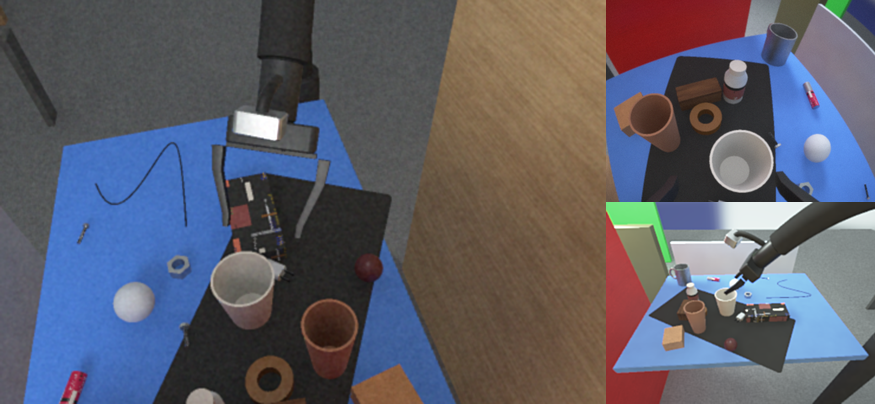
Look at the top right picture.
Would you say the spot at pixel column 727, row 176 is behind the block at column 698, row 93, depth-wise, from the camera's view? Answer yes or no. No.
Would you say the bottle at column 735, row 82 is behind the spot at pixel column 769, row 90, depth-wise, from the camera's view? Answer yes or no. No.
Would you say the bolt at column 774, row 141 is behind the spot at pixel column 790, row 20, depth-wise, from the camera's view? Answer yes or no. No.
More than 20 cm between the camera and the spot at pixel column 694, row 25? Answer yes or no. Yes.
